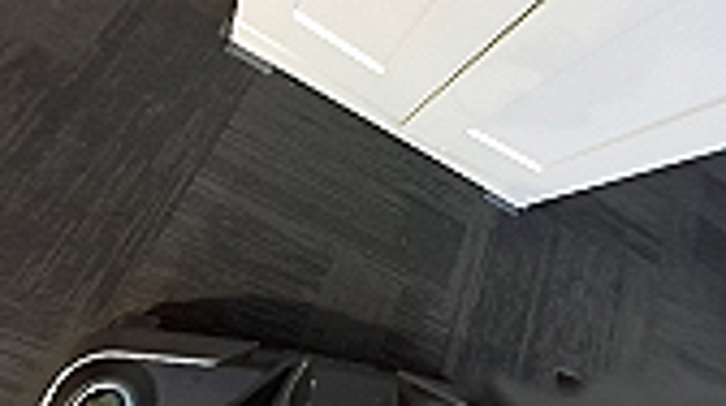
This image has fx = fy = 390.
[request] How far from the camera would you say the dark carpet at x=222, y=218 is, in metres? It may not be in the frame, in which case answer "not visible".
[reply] 0.738 m
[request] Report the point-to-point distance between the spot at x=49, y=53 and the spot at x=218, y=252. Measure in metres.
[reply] 0.461 m
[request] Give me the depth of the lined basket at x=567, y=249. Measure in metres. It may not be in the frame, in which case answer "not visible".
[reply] not visible
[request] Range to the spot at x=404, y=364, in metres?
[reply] 0.814 m
